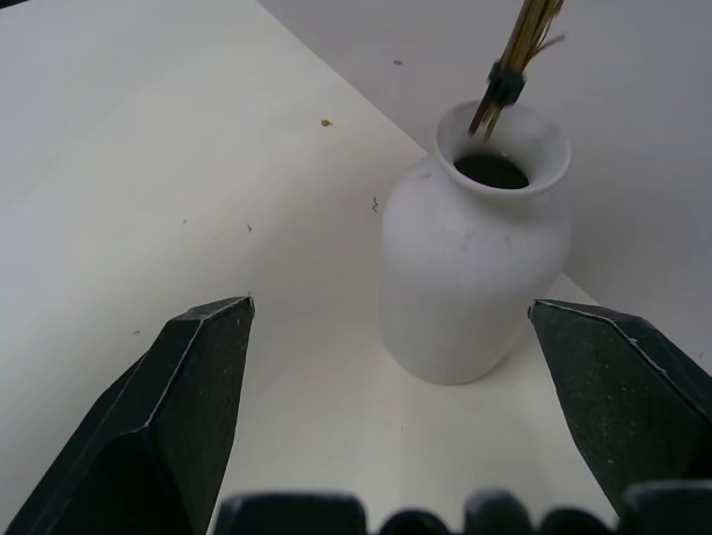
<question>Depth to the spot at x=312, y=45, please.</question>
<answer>Approximately 44.3 centimeters.</answer>
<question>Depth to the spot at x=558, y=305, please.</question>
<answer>Approximately 9.3 centimeters.</answer>
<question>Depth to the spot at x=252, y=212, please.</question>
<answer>Approximately 32.5 centimeters.</answer>
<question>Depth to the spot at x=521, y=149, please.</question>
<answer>Approximately 18.0 centimeters.</answer>
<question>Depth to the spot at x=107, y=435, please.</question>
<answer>Approximately 5.7 centimeters.</answer>
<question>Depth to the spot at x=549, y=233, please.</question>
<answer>Approximately 18.5 centimeters.</answer>
